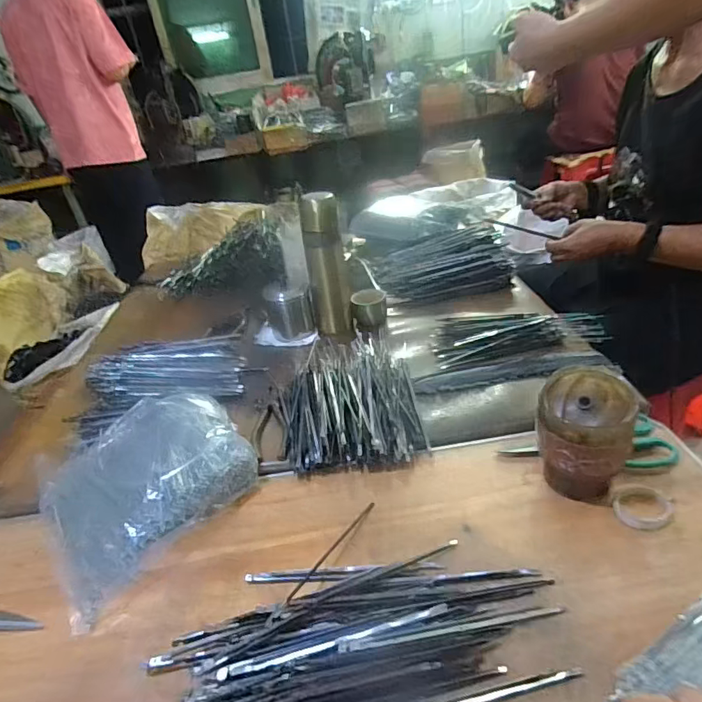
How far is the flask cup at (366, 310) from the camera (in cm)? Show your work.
Edges: (369, 288), (369, 332)
Physical size ≈ 7.8 cm
Size in pixels = 332 - 288 = 44 px
Focal length ≈ 470 px
Distance from the camera = focal length * physical size / size in pixels = 470 * 7.8 / 44 = 83.3 cm
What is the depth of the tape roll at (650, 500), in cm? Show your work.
Edges: (612, 508), (674, 508)
Physical size ≈ 6.0 cm
Size in pixels = 674 - 612 = 62 px
Distance from the camera = focal length * physical size / size in pixels = 470 * 6.0 / 62 = 45.5 cm
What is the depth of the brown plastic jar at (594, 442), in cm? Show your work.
Edges: (587, 366), (588, 502)
Physical size ≈ 13.7 cm
Size in pixels = sqrt((588 - 587)^2 + (502 - 366)^2) = 136 px
Distance from the camera = focal length * physical size / size in pixels = 470 * 13.7 / 136 = 47.3 cm
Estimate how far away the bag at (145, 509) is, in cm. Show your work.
Edges: (69, 622), (256, 456)
Physical size ≈ 29.5 cm
Size in pixels = sqrt((256 - 69)^2 + (622 - 456)^2) = 250 px
Distance from the camera = focal length * physical size / size in pixels = 470 * 29.5 / 250 = 55.5 cm
